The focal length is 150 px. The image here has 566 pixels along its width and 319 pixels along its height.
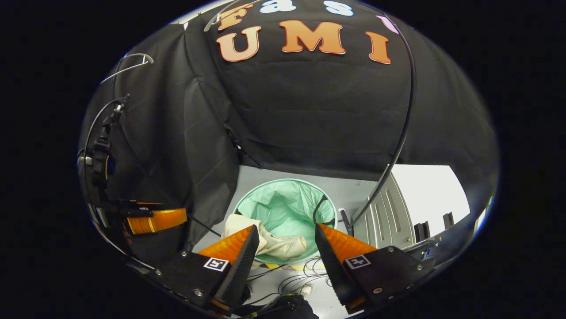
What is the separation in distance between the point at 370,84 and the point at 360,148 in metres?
0.53

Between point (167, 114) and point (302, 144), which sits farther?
point (302, 144)

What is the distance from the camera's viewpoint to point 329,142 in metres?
0.94

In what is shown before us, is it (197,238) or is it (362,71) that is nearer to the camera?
(362,71)

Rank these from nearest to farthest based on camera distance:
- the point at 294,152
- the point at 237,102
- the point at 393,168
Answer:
1. the point at 393,168
2. the point at 237,102
3. the point at 294,152

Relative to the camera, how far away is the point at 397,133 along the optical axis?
0.77 m

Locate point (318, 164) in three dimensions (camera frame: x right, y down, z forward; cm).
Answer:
(26.8, 1.1, 109.1)

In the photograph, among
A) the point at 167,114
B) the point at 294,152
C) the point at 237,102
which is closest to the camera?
the point at 167,114

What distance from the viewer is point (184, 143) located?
736 millimetres

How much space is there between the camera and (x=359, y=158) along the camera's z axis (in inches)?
38.76

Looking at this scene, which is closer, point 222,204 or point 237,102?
point 237,102

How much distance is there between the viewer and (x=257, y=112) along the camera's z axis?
866mm

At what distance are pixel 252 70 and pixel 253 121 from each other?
1.314ft

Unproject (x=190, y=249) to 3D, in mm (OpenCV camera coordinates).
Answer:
(-815, 858, 805)

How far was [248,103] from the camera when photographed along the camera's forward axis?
0.83 meters

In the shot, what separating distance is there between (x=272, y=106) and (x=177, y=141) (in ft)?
2.13

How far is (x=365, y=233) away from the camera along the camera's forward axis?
1.902 ft

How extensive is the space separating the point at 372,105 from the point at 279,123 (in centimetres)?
63.2

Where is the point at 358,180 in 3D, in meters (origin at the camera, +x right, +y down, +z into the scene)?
(0.645, 0.177, 1.102)

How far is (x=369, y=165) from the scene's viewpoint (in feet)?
3.32

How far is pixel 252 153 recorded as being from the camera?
1116mm

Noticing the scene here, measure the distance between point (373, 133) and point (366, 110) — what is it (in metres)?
0.20

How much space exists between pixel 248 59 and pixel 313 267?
4.648 ft
